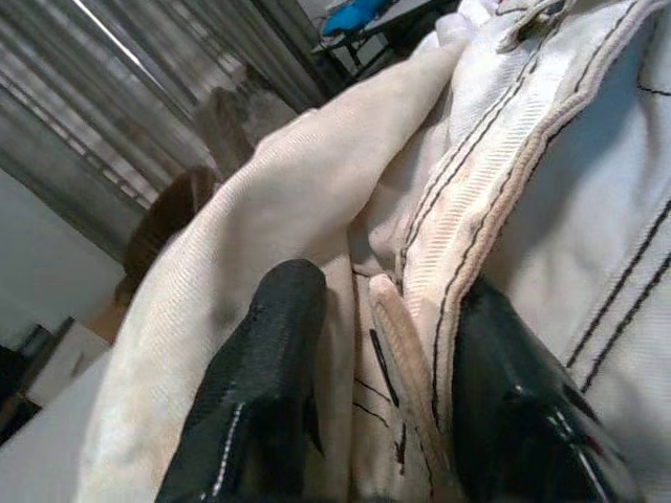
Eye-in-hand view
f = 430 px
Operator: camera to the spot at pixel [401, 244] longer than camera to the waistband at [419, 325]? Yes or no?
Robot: yes
